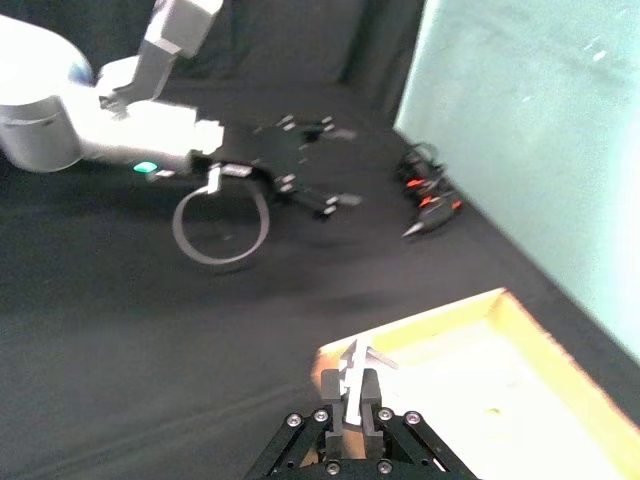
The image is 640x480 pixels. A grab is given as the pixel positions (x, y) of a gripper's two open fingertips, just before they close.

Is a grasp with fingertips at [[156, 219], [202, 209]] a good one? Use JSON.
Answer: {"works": true}

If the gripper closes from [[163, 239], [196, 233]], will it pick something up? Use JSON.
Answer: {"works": true}

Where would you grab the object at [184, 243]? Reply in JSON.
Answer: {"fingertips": [[164, 239], [194, 232]]}

